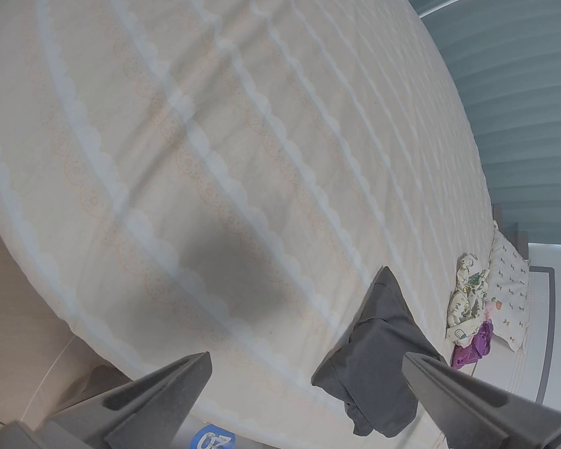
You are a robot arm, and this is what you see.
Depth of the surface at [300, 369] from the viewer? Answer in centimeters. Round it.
19 cm
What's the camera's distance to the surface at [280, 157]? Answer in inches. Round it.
8 in
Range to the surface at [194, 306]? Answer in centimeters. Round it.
15 cm
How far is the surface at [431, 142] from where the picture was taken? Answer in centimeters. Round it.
42 cm
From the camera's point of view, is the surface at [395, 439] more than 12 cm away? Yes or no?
Yes
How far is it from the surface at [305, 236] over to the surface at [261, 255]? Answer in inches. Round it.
2 in
